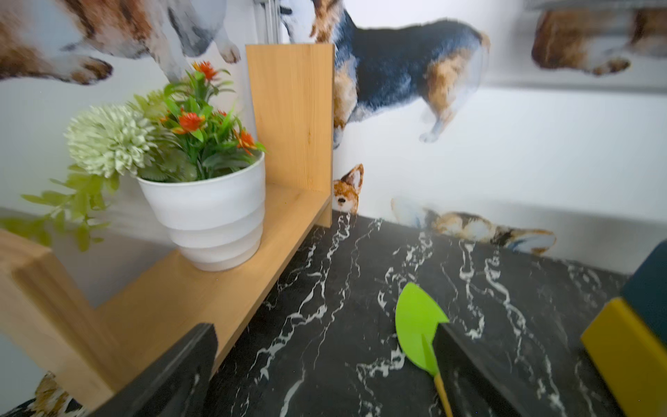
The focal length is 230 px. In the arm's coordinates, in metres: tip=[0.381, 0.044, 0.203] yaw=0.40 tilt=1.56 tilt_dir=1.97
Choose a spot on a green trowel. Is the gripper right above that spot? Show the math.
Green trowel: at (419, 325)
Where the gripper would land: below the picture
Gap right in the picture: about 0.124 m
Gap up in the picture: about 0.132 m
Picture right, in the arm's axes = (cos(yaw), sin(yaw)) = (cos(0.40), sin(0.40)) = (0.921, 0.389)
Picture up, in the arm's axes = (-sin(yaw), cos(yaw)) = (-0.389, 0.921)
Move = gap right * picture right + gap up * picture up = 0.124 * (0.921, 0.389) + 0.132 * (-0.389, 0.921) = (0.063, 0.170) m
New position = tip + move = (0.381, 0.044) + (0.063, 0.170) = (0.444, 0.214) m
Length of the move = sqrt(0.063^2 + 0.170^2) = 0.181 m
Lined up (within 0.02 m)? 0.181 >= 0.02, so no
